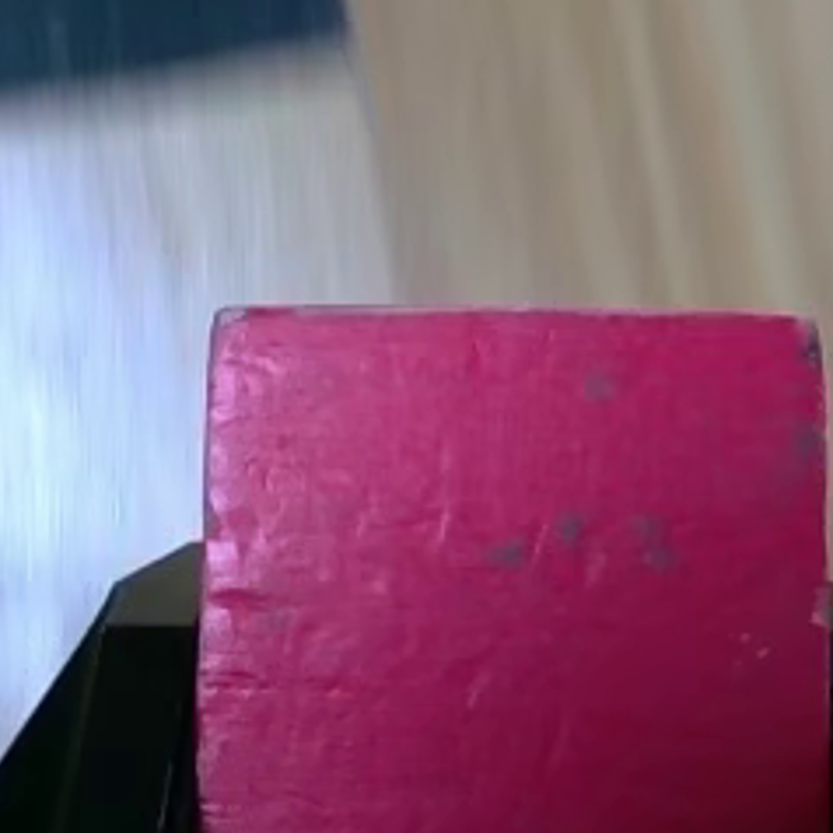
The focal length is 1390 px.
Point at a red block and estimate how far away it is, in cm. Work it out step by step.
Pixel: (516, 621)
Opposite edges: (197, 622), (827, 622)
Size in pixels = 827 - 197 = 630 px
Real size ≈ 4.0 cm
Depth = focal length × real size / size in pixels = 1390 × 4.0 / 630 = 8.8 cm
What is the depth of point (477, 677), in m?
0.088
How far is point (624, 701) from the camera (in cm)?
8.8
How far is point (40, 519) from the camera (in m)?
0.138
